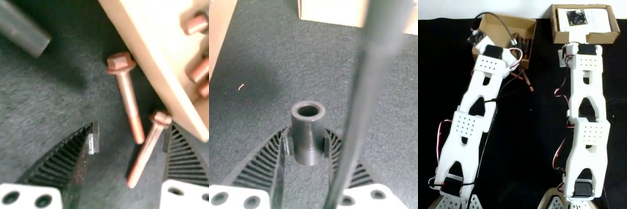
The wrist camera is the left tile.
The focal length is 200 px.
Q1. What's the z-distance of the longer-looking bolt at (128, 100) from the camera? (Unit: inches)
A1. About 5.5 in from the camera.

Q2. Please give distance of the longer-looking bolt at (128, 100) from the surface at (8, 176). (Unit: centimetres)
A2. My estimate is 10.4 cm.

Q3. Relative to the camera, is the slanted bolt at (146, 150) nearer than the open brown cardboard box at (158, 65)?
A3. Nope.

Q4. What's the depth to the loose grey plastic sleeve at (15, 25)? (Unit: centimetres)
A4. It's roughly 10.9 cm from the lens.

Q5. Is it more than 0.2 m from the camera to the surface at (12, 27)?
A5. Nope.

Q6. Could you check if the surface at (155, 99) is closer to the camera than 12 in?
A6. Yep.

